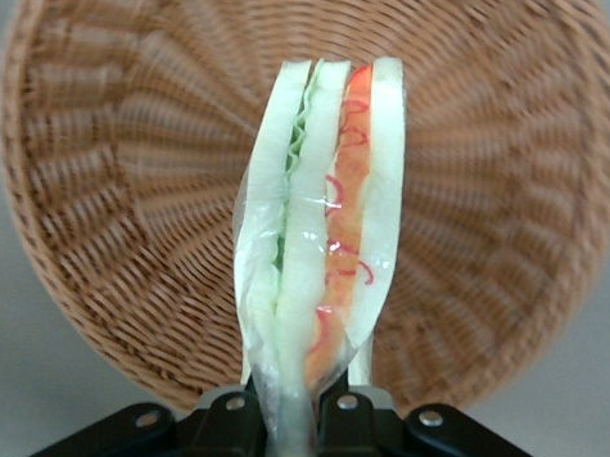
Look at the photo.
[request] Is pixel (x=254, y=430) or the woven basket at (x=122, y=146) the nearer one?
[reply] pixel (x=254, y=430)
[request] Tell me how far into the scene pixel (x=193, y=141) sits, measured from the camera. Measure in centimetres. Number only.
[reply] 27.9
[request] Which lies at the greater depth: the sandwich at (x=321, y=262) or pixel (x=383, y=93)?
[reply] pixel (x=383, y=93)
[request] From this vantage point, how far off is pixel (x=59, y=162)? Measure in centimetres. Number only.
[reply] 26.5
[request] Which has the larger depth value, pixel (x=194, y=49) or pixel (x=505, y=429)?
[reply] pixel (x=505, y=429)
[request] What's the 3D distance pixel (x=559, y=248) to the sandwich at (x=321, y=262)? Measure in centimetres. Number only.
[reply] 14.6
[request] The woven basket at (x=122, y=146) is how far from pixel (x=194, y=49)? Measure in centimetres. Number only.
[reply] 6.9
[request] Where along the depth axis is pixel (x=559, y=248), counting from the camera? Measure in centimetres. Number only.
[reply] 22.6
